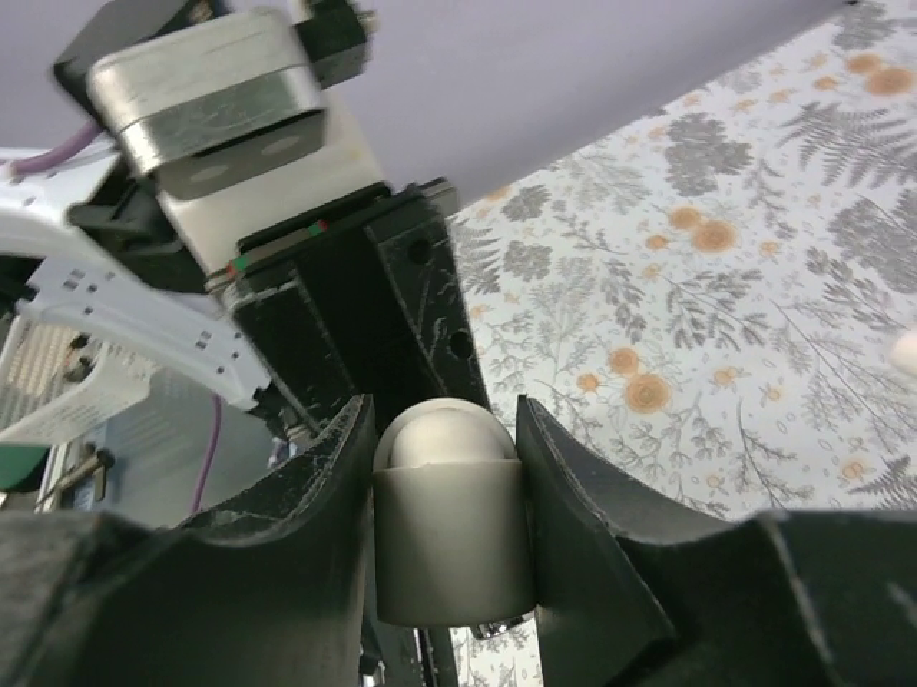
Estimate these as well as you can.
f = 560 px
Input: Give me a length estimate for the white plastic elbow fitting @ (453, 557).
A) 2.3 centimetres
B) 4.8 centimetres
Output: B)
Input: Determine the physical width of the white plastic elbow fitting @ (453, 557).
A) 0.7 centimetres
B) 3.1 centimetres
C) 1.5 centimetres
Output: B)
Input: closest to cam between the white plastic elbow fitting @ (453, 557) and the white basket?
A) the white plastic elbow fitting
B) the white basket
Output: A)
